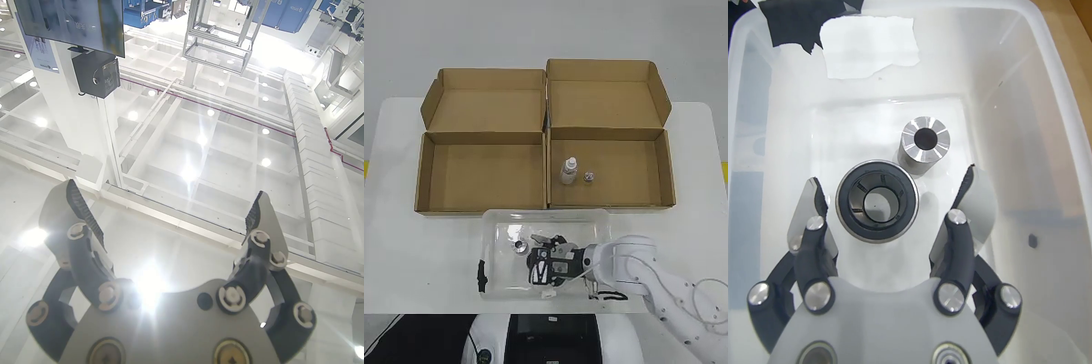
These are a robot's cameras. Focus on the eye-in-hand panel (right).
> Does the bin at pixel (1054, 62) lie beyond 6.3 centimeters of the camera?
Yes.
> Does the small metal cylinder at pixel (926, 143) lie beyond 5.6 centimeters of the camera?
Yes.
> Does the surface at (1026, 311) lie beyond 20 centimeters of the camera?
No.
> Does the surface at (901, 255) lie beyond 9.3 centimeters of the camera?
Yes.
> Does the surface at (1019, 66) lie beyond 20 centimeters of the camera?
No.
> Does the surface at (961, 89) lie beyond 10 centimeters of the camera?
Yes.
